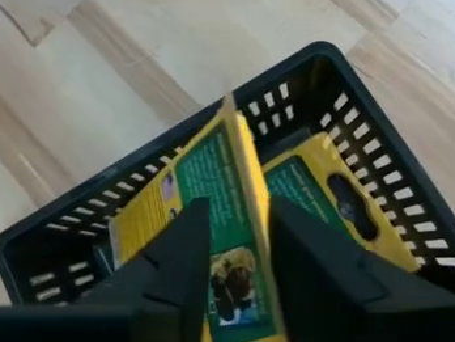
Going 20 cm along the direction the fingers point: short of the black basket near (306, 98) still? No.
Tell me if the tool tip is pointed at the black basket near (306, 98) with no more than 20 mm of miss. No.
